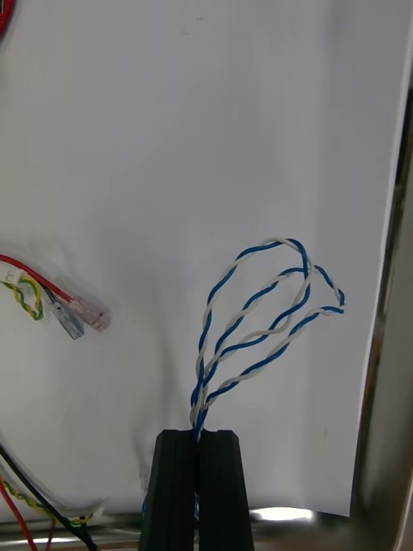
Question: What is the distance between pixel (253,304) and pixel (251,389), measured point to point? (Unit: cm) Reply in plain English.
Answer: The distance of pixel (253,304) from pixel (251,389) is about 4.1 cm.

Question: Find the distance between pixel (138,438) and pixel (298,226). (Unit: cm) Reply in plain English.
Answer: From pixel (138,438) to pixel (298,226) it is 11.7 cm.

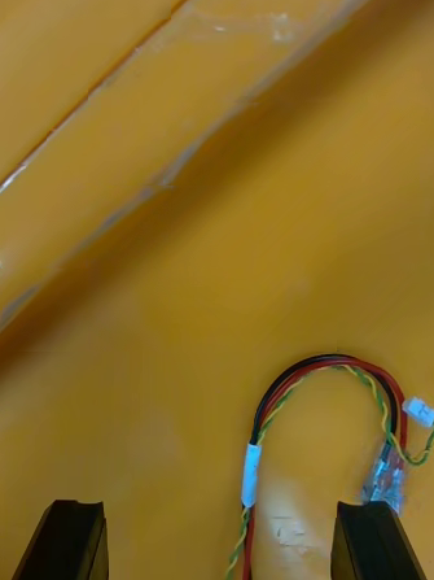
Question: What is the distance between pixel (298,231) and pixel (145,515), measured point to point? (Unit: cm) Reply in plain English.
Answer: The distance of pixel (298,231) from pixel (145,515) is about 11.1 cm.

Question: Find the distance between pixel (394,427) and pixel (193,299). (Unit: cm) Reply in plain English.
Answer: From pixel (394,427) to pixel (193,299) it is 7.6 cm.

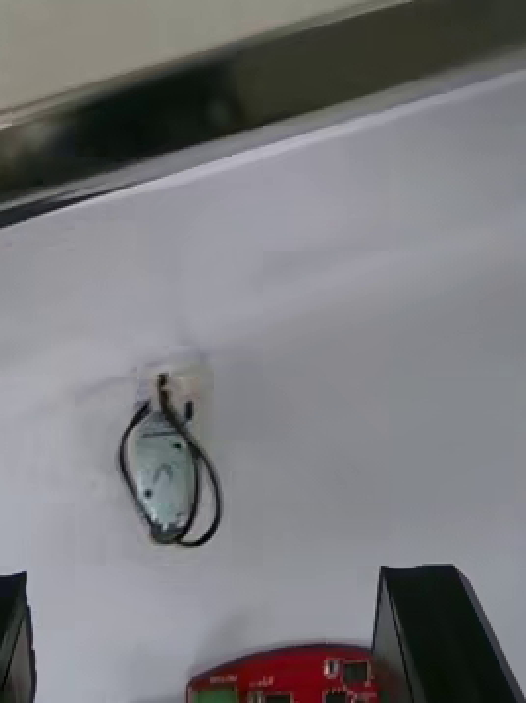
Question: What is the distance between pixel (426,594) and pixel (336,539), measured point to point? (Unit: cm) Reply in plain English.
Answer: The distance of pixel (426,594) from pixel (336,539) is about 7.7 cm.

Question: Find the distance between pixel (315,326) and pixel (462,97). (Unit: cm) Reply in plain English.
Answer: From pixel (315,326) to pixel (462,97) it is 5.1 cm.

